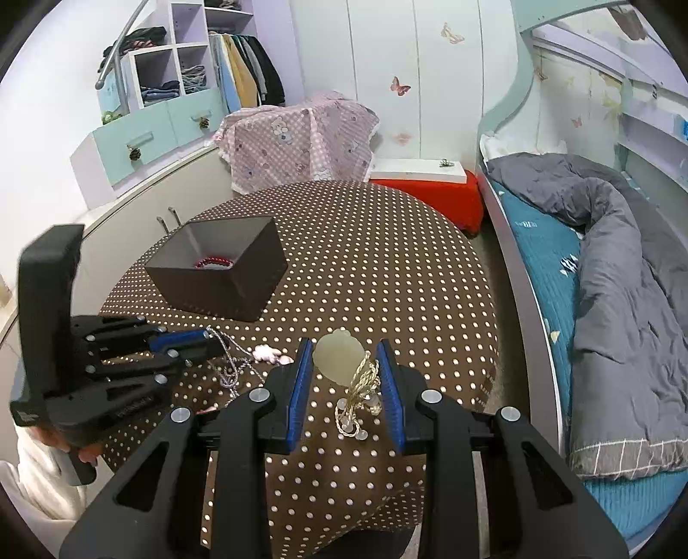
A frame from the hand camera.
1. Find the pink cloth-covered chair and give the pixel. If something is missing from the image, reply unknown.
(297, 138)
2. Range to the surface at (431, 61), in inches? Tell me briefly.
The depth of the surface at (431, 61) is 43 inches.
